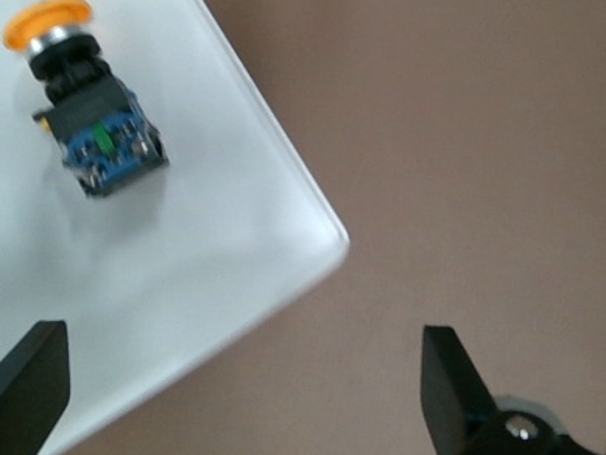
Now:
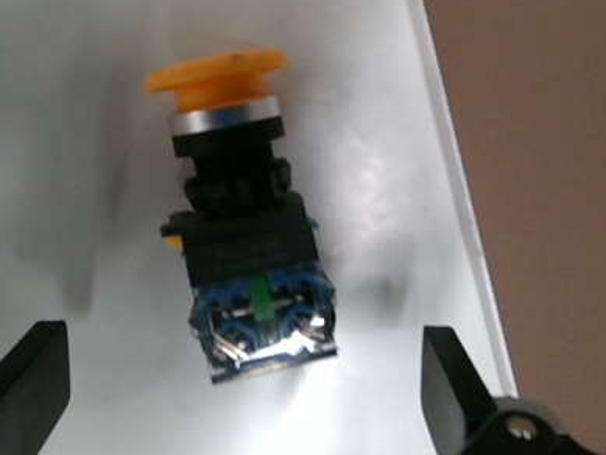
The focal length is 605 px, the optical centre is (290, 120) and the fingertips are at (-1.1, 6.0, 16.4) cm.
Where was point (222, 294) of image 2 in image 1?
[77, 141]
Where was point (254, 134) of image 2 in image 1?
[70, 43]
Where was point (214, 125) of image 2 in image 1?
[44, 45]
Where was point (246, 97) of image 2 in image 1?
[60, 25]
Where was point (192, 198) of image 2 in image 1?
[49, 96]
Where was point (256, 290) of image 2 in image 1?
[97, 133]
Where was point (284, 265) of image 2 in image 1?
[109, 112]
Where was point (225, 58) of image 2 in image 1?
[36, 4]
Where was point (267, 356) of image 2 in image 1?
[118, 172]
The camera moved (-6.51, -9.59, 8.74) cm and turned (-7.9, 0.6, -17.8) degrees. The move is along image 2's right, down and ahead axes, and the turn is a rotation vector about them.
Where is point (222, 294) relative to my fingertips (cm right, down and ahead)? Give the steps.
Same point in image 1: (77, 141)
Lens distortion: small
With the camera's turn undone = (77, 141) rotated by (7.9, -0.6, 17.8) degrees = (84, -10)
Parallax in y = -10 − 294 = -304 px
Pixels from centre = -10 − 120 = -130 px
Depth = (focal length × move down − pixels from centre × move ahead) / parallax = (605 × (-9.59) − (-130) × 8.74) / (-304) = (-5801.95 − (-1136.2)) / (-304) = -4665.75 / (-304) = 15.3 cm
Right of the camera = (x − centre x) × depth / focal length = (222 − 290) × 15.3 / 605 = -1.7 cm
Down from the camera = (y − centre y) × depth / focal length = (294 − 120) × 15.3 / 605 = 4.4 cm
Offset = (right, down, depth) − fingertips = (-1.7, 4.4, 15.3) − (-1.1, 6.0, 16.4) = (-0.6, -1.6, -1.1) cm
Between the fingers? maybe
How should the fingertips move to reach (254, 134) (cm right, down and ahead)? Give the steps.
Same point in image 1: (70, 43)
Lens distortion: small
With the camera's turn undone = (70, 43) rotated by (7.9, -0.6, 17.8) degrees = (104, -111)
Parallax in y = -111 − 134 = -245 px
Pixels from centre = -111 − 120 = -231 px
Depth = (focal length × move down − pixels from centre × move ahead) / parallax = (605 × (-9.59) − (-231) × 8.74) / (-245) = (-5801.95 − (-2018.94)) / (-245) = -3783.01 / (-245) = 15.4 cm
Right of the camera = (x − centre x) × depth / focal length = (254 − 290) × 15.4 / 605 = -0.9 cm
Down from the camera = (y − centre y) × depth / focal length = (134 − 120) × 15.4 / 605 = 0.4 cm
Offset = (right, down, depth) − fingertips = (-0.9, 0.4, 15.4) − (-1.1, 6.0, 16.4) = (0.2, -5.6, -1.0) cm
Between the fingers? no
